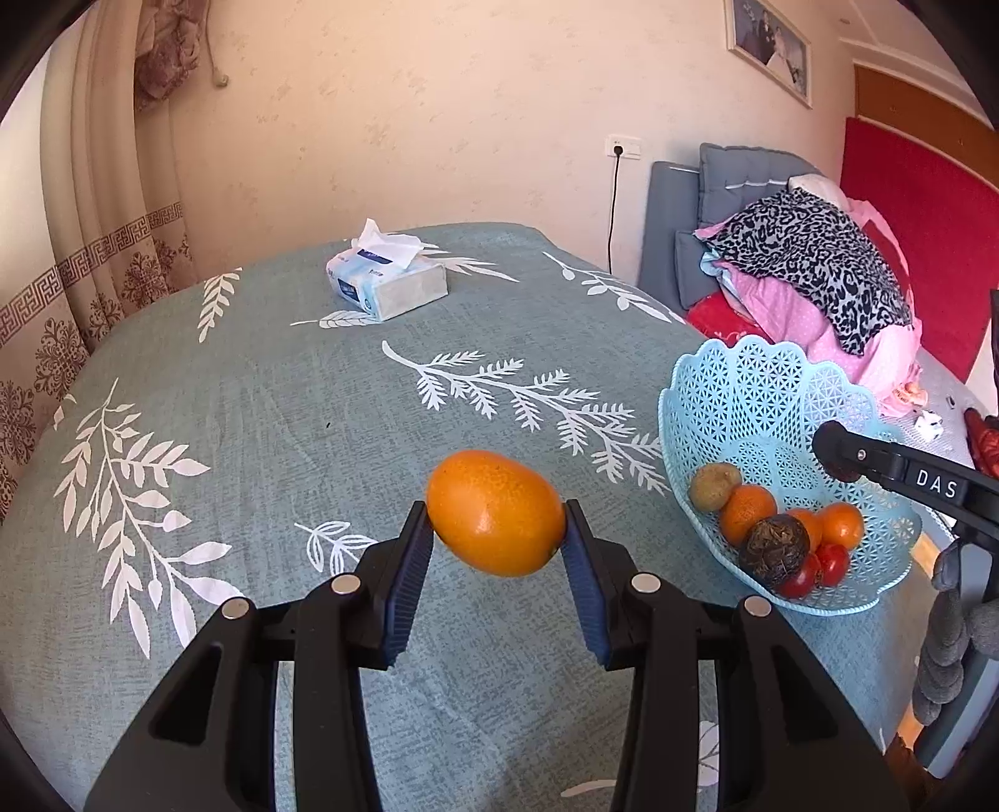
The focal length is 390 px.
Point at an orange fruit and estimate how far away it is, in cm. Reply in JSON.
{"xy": [497, 514], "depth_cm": 10.2}
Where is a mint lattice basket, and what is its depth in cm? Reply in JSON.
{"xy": [750, 404], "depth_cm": 26.0}
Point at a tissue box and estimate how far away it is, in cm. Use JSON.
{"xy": [369, 280], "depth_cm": 36.2}
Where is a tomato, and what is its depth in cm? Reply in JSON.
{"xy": [799, 584], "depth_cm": 13.5}
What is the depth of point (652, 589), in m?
0.07
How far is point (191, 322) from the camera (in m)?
0.39
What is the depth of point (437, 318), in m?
0.38
